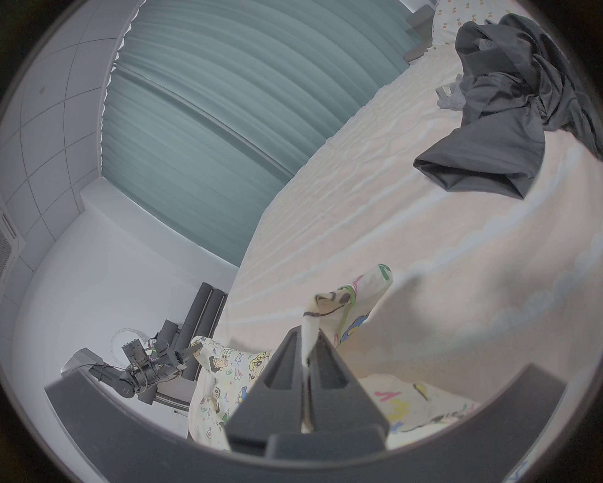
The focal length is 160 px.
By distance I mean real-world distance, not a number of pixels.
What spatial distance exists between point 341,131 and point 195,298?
2285 mm

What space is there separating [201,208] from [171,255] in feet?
2.63

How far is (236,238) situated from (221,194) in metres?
0.62

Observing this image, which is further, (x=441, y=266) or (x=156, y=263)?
(x=156, y=263)

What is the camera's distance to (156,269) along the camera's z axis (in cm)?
166.6

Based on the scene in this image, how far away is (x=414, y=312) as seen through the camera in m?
0.12

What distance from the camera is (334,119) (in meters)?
0.99

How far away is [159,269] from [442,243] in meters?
2.57

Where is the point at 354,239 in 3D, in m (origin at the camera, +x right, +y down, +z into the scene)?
(0.084, -0.004, 0.247)

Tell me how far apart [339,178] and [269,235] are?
412mm

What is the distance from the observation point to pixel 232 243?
203.9 cm

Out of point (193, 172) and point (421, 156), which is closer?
point (421, 156)

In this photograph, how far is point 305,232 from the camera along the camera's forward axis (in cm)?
41.9

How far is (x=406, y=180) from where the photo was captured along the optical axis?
0.21 meters

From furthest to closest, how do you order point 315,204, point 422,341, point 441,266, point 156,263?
1. point 156,263
2. point 315,204
3. point 441,266
4. point 422,341

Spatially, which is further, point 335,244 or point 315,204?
point 315,204

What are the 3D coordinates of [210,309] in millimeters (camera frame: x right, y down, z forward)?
(-1143, 848, 1797)

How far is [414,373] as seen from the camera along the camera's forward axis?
0.09 meters

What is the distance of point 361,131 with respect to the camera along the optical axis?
0.49 m

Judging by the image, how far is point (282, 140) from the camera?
1.14m

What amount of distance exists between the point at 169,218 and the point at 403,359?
8.110 feet

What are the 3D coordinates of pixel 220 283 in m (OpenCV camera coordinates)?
(-1.133, 0.588, 2.105)

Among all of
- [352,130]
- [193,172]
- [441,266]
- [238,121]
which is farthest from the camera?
[193,172]
